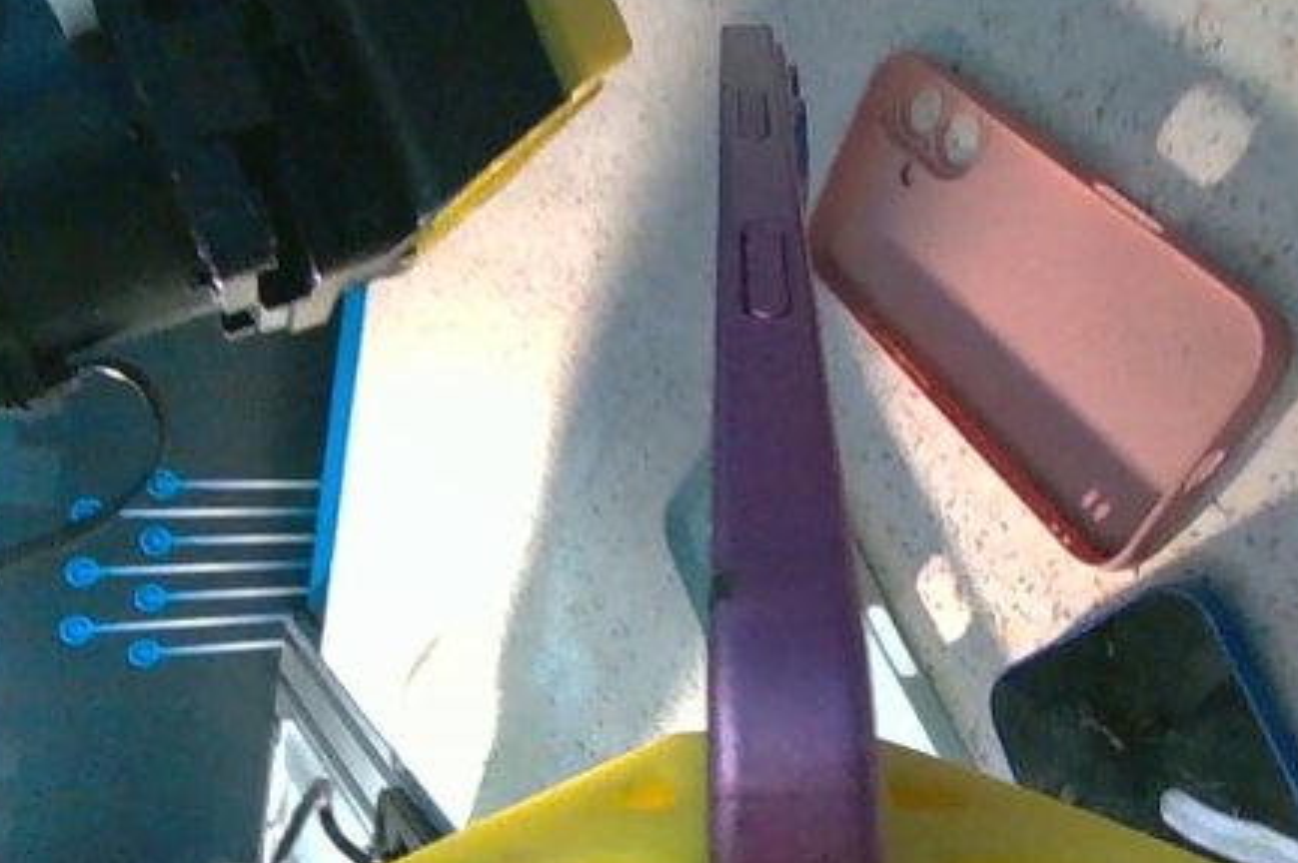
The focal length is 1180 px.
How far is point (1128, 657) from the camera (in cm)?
26.3
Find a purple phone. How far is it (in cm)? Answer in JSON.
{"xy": [792, 741], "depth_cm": 5.9}
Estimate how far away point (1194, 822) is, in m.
0.249
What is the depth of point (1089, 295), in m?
0.289
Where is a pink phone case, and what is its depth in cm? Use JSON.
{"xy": [1101, 364], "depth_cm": 28.5}
